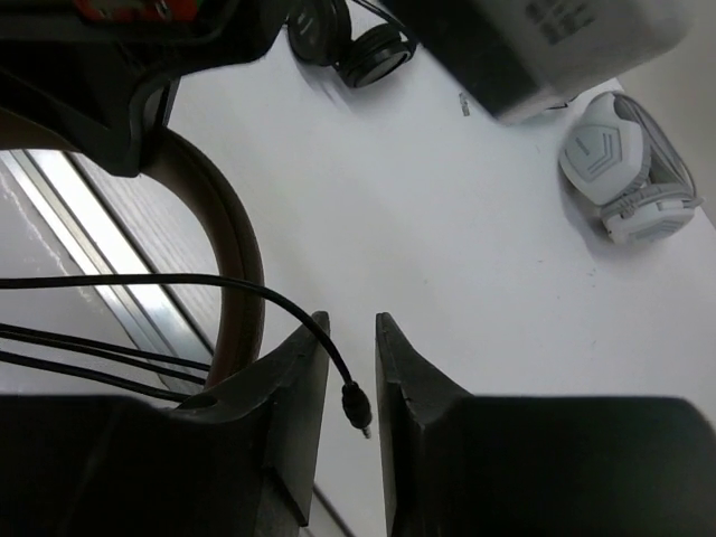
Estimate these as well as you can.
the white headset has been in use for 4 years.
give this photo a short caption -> robot gripper above a white tabletop
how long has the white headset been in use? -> 4 years
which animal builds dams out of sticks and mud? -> beavers build dams out of sticks and mud.
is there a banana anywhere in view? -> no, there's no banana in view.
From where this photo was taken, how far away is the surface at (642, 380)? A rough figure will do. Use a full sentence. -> From the viewpoint of this photo, the surface at (642, 380) is 532 millimetres away.
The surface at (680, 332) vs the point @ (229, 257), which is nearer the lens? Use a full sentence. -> Of the surface at (680, 332) and the point @ (229, 257), the lower depth value goes to the point @ (229, 257).
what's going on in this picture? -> a dark two-fingered gripper hovers over a white surface with a white headset and some black headphones on it, while dark cables cross the view.
